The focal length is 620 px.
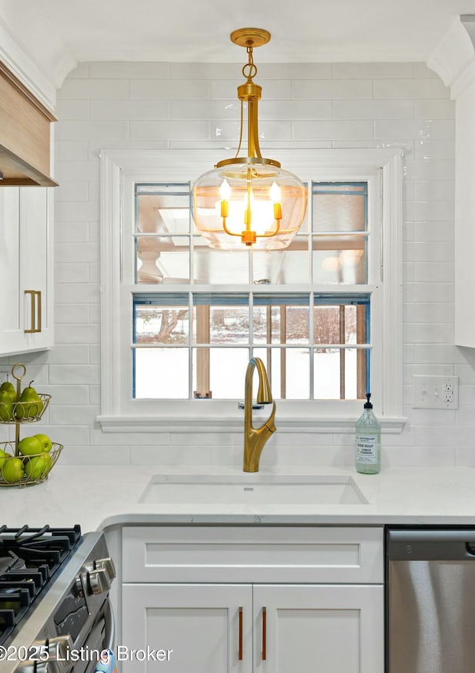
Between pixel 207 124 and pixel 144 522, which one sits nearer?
pixel 144 522

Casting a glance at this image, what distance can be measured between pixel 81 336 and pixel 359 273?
46.5 inches

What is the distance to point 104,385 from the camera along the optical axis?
2.51 meters

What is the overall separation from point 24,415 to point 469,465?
5.74 ft

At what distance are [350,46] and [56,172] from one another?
1.27m

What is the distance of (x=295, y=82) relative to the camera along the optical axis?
2512 mm

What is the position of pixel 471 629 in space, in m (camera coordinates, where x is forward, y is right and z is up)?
(1.82, 0.69, -0.87)

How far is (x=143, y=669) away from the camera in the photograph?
1851mm

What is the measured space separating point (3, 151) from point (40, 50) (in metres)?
0.98

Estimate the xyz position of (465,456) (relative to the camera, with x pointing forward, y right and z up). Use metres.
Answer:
(2.51, 0.93, -0.49)

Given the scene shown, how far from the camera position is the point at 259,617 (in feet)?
6.06

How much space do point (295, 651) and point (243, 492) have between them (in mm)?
644

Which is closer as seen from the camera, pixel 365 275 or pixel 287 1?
pixel 287 1

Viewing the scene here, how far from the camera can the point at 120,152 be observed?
2.50m

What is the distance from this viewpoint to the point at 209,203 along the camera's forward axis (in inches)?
88.5

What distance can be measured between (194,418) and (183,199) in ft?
2.99

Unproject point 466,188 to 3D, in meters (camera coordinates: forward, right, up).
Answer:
(2.37, 0.88, 0.57)

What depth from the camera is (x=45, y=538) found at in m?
1.60

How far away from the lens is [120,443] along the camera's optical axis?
2.52 metres

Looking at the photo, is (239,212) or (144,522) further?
(239,212)

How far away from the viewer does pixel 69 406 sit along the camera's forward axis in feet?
8.29
